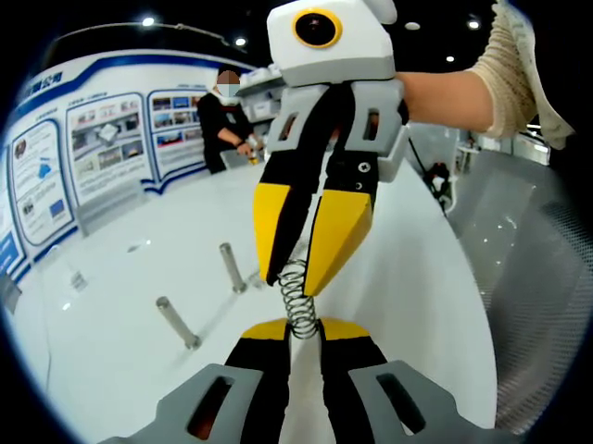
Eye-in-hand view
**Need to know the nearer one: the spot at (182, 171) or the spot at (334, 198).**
the spot at (334, 198)

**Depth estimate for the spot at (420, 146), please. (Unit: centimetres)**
106.4 cm

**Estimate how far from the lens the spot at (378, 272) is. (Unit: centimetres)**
20.6 cm

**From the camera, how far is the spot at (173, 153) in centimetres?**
181.9 cm

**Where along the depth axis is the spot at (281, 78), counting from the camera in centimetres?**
203.0 cm

